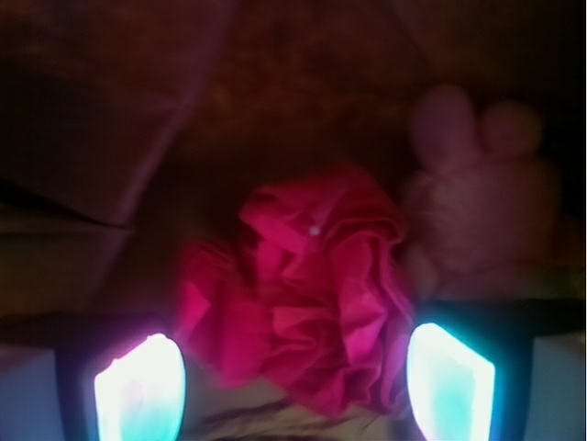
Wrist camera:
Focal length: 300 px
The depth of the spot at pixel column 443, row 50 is 11.2 centimeters.
